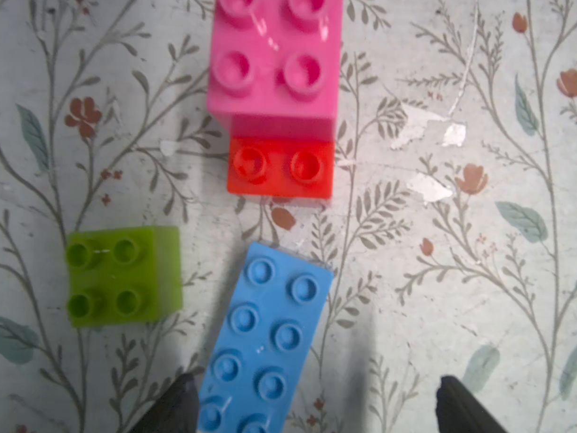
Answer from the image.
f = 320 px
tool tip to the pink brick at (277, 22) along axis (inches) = 1.0
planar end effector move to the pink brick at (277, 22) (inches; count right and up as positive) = (-0.5, 3.6)
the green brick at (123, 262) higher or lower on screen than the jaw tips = higher
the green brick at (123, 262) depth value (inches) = 4.3
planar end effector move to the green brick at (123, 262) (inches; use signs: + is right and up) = (-2.7, 1.0)
